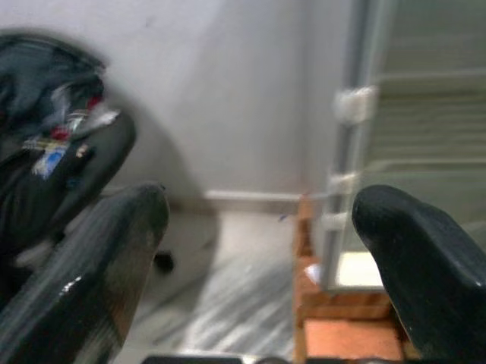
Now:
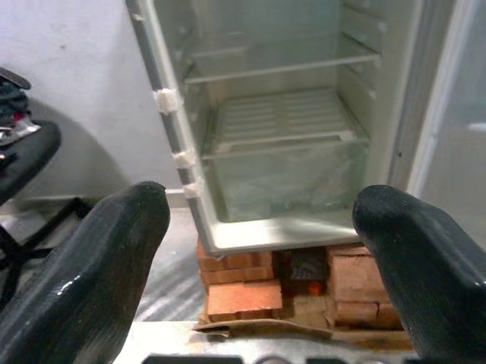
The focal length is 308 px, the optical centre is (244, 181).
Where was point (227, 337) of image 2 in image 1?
out of view
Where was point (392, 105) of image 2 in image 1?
out of view
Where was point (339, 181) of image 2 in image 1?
out of view
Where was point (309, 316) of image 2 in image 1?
out of view
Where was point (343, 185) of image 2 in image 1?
out of view
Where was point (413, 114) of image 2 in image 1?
out of view
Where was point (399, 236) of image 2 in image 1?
on the gripper
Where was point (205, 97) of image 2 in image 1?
hidden
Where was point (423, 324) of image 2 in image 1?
on the gripper
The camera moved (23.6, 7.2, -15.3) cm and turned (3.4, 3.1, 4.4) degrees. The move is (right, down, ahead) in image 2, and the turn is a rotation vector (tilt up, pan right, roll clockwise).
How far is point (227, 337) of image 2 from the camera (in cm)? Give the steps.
Match in image 1: out of view, so can't triangulate
Depth by eye: about 83.0 cm
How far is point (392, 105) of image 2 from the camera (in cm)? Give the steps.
Match in image 1: out of view, so can't triangulate
Depth by eye: about 58.4 cm
